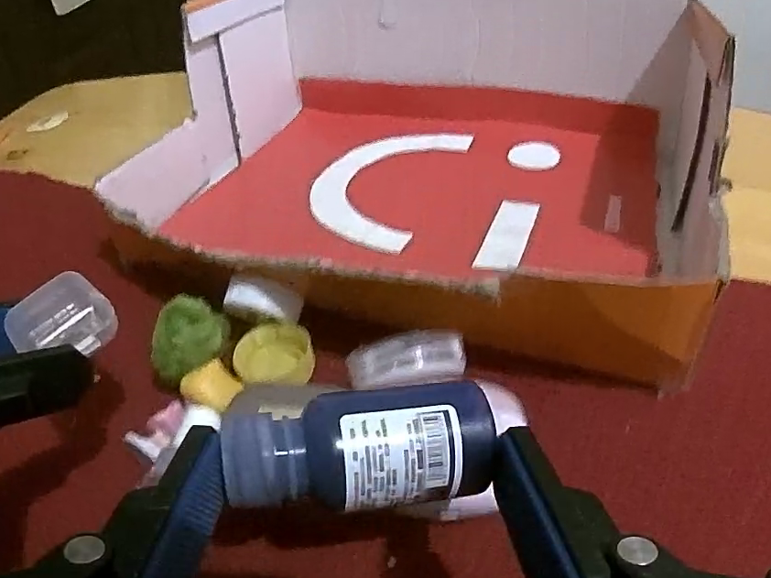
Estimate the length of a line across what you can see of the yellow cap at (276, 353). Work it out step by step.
Physical span ≈ 2.9 cm
Edge pixels: (233, 353), (314, 353)
Span in the image = 314 − 233 = 81 px
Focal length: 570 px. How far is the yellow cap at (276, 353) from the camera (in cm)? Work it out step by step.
Distance = focal length × physical span ÷ span in the image = 570 × 2.9 ÷ 81 = 20.4 cm
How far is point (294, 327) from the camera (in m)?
0.207
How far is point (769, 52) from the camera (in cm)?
95.4
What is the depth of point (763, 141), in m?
0.345
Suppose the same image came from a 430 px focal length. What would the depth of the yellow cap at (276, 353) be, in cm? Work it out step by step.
Distance = focal length × physical span ÷ span in the image = 430 × 2.9 ÷ 81 = 15.4 cm
